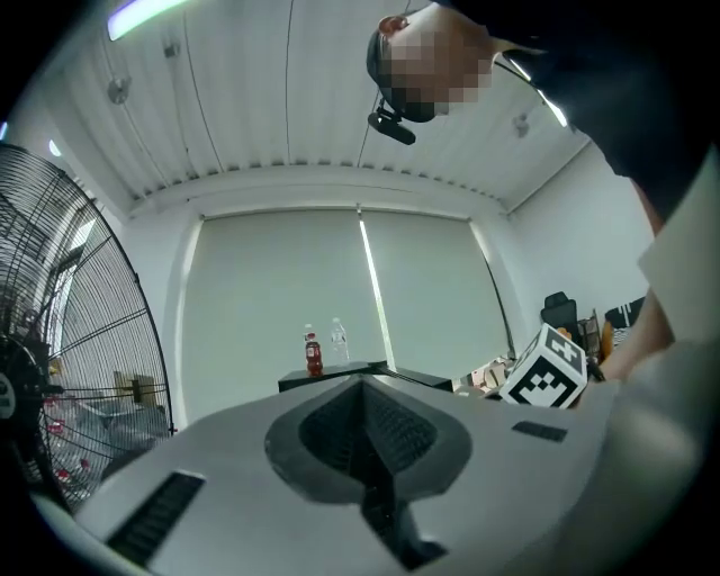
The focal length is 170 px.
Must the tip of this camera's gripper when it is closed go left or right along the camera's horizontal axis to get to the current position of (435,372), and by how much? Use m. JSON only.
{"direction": "right", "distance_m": 0.713}

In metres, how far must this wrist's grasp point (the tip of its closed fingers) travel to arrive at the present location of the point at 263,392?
1.390

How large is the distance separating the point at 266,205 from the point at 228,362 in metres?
1.529

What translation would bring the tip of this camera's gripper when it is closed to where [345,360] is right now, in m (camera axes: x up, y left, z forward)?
(-0.269, 0.058, 0.666)

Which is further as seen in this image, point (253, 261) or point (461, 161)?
point (461, 161)

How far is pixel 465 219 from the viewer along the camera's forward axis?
222.2 cm

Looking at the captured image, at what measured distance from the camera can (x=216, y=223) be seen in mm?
1444

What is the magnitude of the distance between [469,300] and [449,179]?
5.433ft

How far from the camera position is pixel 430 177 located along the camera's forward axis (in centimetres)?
187.3

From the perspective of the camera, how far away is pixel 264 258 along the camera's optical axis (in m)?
1.429

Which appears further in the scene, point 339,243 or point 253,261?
point 339,243

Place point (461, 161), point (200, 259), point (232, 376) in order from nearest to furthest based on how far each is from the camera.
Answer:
point (232, 376) < point (200, 259) < point (461, 161)

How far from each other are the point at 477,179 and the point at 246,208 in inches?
118.09

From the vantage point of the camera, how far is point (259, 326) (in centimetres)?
123.6

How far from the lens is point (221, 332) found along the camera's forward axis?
1.151 m

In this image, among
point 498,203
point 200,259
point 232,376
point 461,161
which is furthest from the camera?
point 498,203

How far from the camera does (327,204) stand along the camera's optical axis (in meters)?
1.708

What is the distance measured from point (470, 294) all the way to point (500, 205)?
199.9cm

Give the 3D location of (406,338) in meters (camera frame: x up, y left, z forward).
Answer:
(-0.399, -0.441, 1.440)

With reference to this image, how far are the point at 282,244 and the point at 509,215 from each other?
11.904 ft

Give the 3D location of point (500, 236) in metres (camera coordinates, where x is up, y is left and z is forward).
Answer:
(0.822, -2.101, 1.999)

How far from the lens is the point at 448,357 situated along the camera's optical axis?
145.6cm

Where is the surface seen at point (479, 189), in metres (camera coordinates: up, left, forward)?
(1.599, -1.905, 2.060)

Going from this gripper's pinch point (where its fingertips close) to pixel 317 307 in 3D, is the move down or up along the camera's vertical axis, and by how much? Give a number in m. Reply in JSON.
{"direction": "down", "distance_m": 0.070}

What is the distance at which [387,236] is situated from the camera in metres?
1.776

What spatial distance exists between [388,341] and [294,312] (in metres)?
0.820

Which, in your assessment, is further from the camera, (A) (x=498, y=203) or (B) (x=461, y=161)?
(A) (x=498, y=203)
